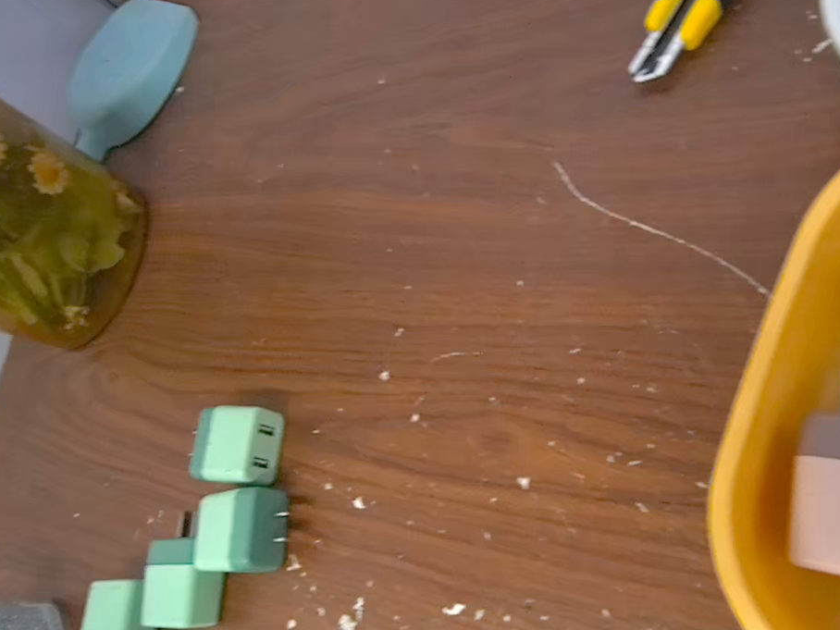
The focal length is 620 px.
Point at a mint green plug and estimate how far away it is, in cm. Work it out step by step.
Position in the image: (182, 591)
Endpoints: (144, 580), (222, 587)
Size in pixels = √((222 − 144)² + (587 − 580)²) = 78 px
Real size ≈ 4.8 cm
Distance from the camera = focal length × real size / size in pixels = 620 × 4.8 / 78 = 38.2 cm
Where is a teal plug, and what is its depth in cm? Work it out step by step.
Position in the image: (238, 444)
Endpoints: (195, 439), (281, 450)
Size in pixels = √((281 − 195)² + (450 − 439)²) = 87 px
Real size ≈ 5.3 cm
Distance from the camera = focal length × real size / size in pixels = 620 × 5.3 / 87 = 37.8 cm
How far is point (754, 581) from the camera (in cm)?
18.6
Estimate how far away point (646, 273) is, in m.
0.29
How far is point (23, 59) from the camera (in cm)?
61.6
